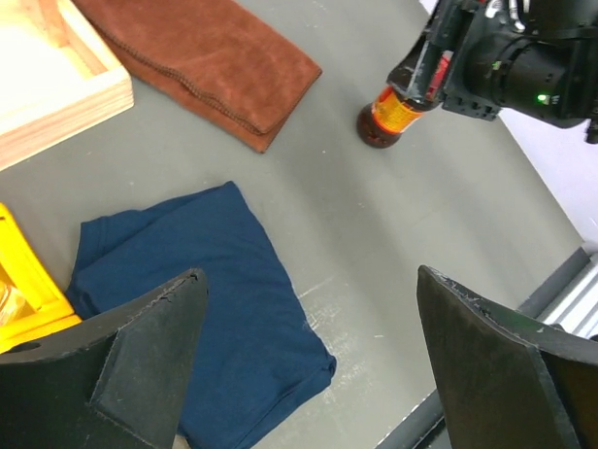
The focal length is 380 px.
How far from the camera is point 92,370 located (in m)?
0.075

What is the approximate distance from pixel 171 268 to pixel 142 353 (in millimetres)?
287

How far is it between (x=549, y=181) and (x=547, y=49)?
0.457 meters

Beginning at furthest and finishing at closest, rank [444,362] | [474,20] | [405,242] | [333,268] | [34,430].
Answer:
[405,242]
[333,268]
[474,20]
[444,362]
[34,430]

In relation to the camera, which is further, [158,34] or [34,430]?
[158,34]

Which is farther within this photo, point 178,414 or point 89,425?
point 178,414

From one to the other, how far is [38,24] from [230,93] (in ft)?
0.695

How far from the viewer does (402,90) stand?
0.391m

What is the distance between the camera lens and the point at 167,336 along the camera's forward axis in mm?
112

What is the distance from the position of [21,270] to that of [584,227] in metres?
0.800

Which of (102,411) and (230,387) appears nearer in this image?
(102,411)

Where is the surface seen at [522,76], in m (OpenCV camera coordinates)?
(0.175, -0.116, 0.291)

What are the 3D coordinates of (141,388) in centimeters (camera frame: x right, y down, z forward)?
(-4.0, 4.1, 9.5)

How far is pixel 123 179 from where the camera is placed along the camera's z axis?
1.351ft

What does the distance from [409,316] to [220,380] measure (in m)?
0.249

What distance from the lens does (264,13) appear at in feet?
1.797

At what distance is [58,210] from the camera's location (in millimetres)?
381

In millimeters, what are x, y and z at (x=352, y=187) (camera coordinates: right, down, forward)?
(72, -50, 505)

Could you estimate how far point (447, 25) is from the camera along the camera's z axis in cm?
34.5

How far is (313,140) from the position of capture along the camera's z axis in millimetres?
507

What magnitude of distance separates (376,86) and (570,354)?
1.851 ft

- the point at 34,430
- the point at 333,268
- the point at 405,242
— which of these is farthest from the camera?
the point at 405,242

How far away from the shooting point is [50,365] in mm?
64
